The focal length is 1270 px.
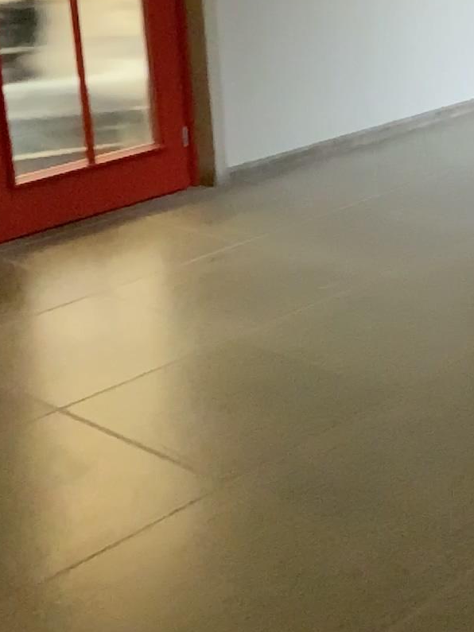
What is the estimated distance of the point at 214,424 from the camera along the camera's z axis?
3.46m

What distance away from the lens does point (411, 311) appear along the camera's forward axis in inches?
162

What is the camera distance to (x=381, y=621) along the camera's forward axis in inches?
101

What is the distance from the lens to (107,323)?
13.8 ft

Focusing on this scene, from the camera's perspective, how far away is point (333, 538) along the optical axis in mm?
2876

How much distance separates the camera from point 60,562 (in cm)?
286
